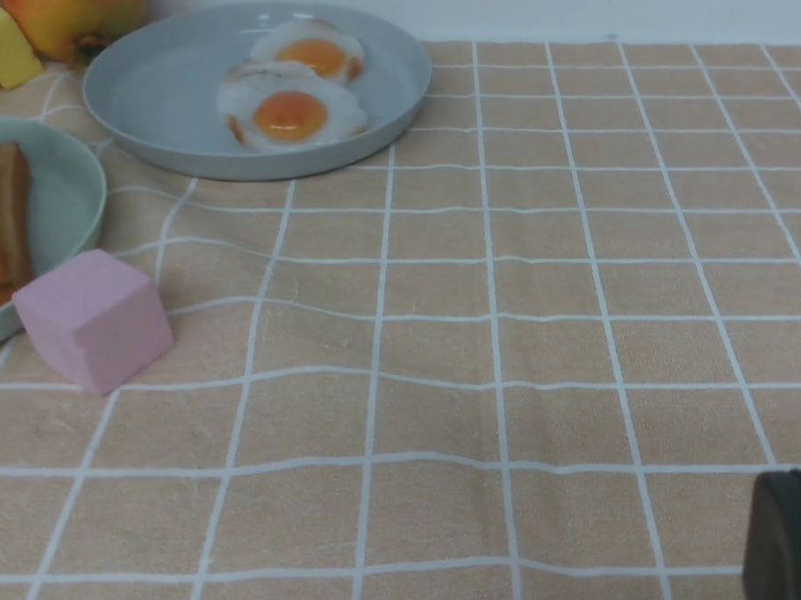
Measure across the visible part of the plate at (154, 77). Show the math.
Real span ≈ 18.2 cm
Edge pixels: (83, 91), (426, 91)
Span in the image = 426 - 83 = 343 px
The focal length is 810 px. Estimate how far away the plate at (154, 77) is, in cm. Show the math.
Depth = focal length · real span / span in the image = 810 · 18.2 / 343 = 43.0 cm
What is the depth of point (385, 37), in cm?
50.3
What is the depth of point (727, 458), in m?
0.290
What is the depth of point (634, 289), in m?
0.356
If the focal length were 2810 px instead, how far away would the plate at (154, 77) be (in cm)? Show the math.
Depth = focal length · real span / span in the image = 2810 · 18.2 / 343 = 149.1 cm
